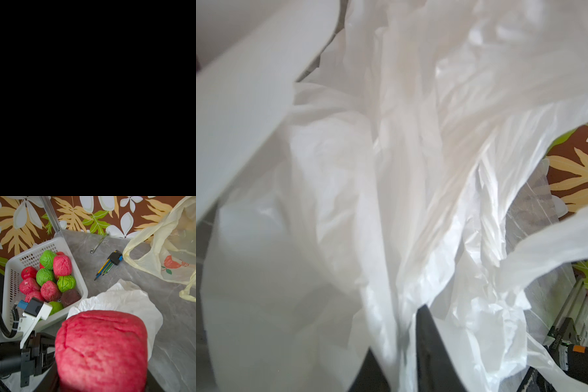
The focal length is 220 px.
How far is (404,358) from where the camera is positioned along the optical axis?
7.5 cm

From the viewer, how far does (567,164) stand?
582mm

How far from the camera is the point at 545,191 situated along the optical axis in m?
0.537

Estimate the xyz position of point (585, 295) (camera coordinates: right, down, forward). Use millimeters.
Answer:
(518, 249, 556)

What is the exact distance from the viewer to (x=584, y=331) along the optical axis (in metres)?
0.472

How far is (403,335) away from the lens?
3.25 inches

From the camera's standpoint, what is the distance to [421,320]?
3.20 inches

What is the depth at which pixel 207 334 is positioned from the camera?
0.376 ft

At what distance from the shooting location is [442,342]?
0.072 m

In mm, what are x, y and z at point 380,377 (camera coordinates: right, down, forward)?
(-3, 46, 60)

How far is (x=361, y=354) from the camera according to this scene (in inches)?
3.98
